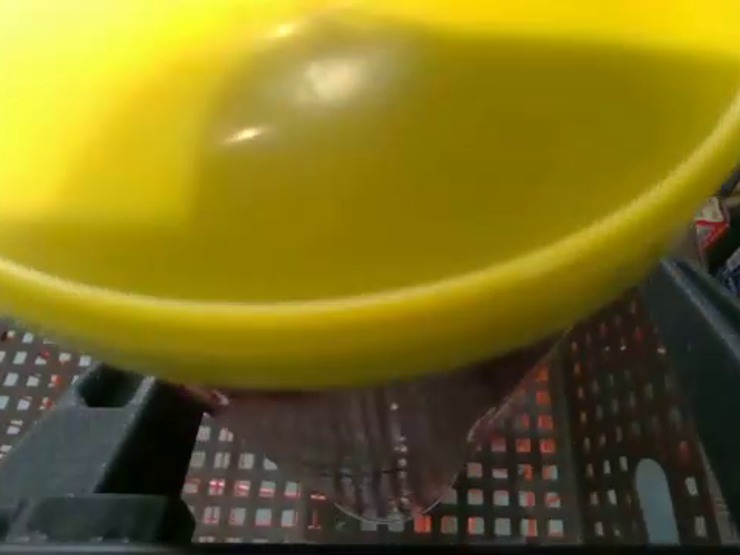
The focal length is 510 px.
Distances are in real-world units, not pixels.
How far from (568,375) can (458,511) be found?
3.06 inches

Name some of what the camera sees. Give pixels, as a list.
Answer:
- yellow lid (324, 154)

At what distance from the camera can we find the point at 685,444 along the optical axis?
0.150 metres

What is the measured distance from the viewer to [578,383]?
0.707 feet

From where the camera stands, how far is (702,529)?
0.140m

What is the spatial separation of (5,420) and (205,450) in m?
0.098

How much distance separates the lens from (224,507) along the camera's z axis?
0.218 metres

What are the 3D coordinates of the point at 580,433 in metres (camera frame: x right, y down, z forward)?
(0.091, 0.067, 0.209)

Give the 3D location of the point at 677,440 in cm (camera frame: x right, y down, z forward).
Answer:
(9.9, 5.2, 15.3)

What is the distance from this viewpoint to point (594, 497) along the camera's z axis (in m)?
0.196

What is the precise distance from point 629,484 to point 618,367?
43 mm

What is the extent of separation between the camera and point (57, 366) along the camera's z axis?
0.253 metres

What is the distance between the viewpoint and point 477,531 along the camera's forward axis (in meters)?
0.204

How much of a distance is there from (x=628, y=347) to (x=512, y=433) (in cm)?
6.5

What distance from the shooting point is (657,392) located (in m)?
0.165
